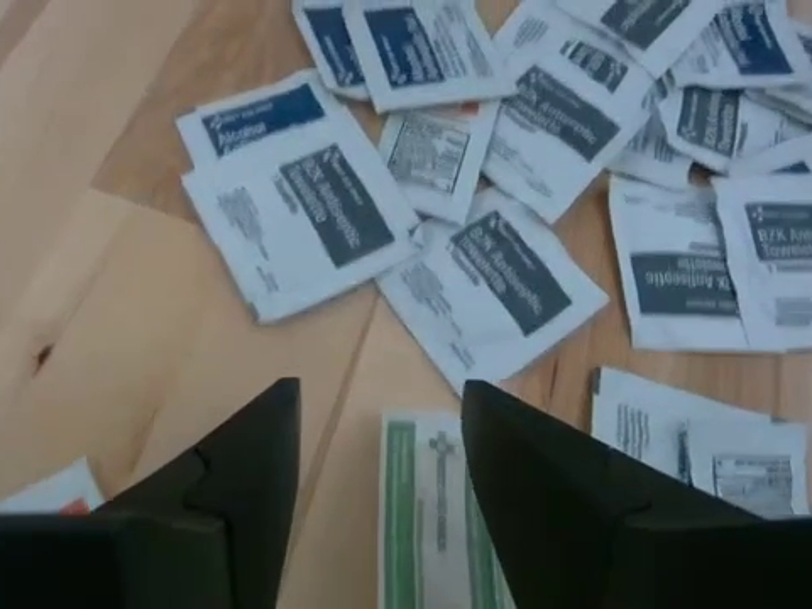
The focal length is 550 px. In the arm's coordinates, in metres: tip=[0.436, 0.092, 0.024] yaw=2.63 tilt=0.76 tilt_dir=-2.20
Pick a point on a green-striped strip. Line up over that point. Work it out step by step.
Green-striped strip: at (400, 560)
Going straight down, the gripper lands at: (355, 430)
Gap right in the image ≈ 0.010 m
Gap up in the image ≈ -0.031 m
Image right, in the arm's axes = (cos(yaw), sin(yaw)) = (cos(2.63), sin(2.63)) = (-0.872, 0.490)
Image up, in the arm's axes = (-sin(yaw), cos(yaw)) = (-0.490, -0.872)
Move = gap right × image right + gap up × image up = 0.010 × (-0.872, 0.490) + (-0.031) × (-0.490, -0.872) = (0.006, 0.032) m
New position = tip + move = (0.436, 0.092) + (0.006, 0.032) = (0.442, 0.124) m
Distance to move = √(0.006² + 0.032²) = 0.033 m
Lined up already (within 0.02 m)? 0.033 ≥ 0.02, so no
